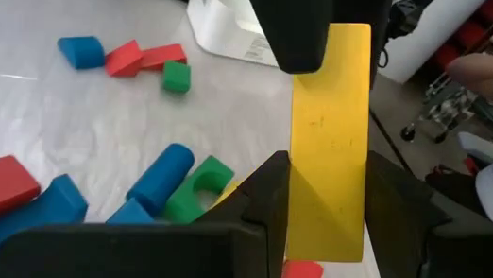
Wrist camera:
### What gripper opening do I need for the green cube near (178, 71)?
1.1 inches

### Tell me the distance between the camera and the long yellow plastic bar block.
3.9 inches

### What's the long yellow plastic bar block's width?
0.9 inches

